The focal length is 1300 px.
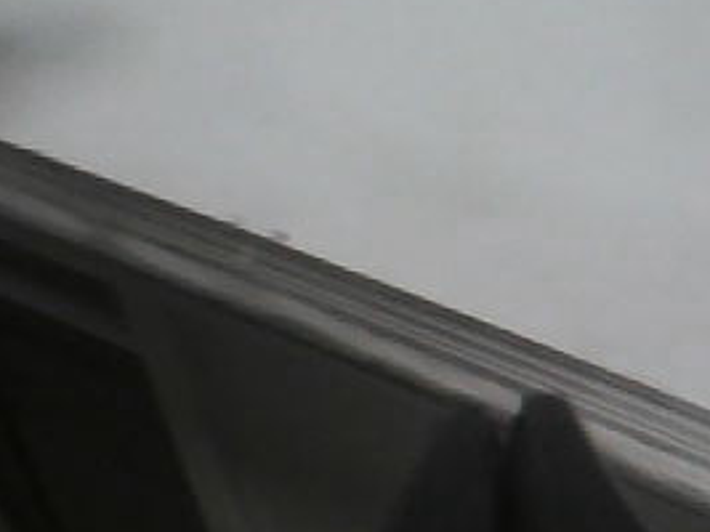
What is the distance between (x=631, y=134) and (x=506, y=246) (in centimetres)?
3.8

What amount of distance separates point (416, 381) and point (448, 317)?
1.6 centimetres

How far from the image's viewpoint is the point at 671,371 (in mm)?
272

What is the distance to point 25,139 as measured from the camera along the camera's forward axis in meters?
0.36

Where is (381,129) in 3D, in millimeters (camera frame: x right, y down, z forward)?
(6, -32, 306)

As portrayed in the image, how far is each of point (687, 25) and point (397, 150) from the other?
0.07 meters

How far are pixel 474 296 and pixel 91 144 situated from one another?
11.6 cm

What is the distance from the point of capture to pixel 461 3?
298mm

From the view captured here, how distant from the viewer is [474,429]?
10.6cm

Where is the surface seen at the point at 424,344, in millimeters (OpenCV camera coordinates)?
(15, 17, 292)

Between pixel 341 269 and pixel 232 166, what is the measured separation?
42 mm

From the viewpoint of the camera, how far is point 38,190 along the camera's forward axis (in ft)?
1.15

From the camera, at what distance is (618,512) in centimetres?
9.2

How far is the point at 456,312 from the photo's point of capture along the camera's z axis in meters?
0.29

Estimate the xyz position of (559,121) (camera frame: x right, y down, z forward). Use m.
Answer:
(0.045, -0.032, 0.285)

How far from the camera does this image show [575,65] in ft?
0.93

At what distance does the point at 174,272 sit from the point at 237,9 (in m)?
0.07

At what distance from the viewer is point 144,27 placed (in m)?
0.34
